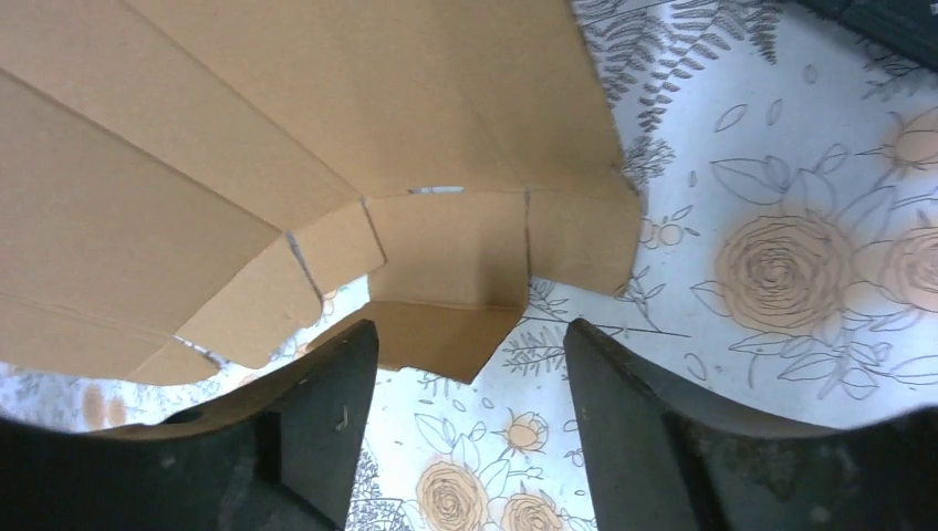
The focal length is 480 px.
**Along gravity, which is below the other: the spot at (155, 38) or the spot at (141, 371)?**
The spot at (141, 371)

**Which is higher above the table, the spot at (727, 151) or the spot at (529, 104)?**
The spot at (529, 104)

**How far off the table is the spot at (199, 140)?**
81 millimetres

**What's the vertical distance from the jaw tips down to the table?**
64 millimetres

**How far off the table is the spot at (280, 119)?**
66 millimetres

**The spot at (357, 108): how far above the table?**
60 millimetres

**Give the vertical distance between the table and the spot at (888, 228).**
0 millimetres

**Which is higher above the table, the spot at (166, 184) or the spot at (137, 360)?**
The spot at (166, 184)

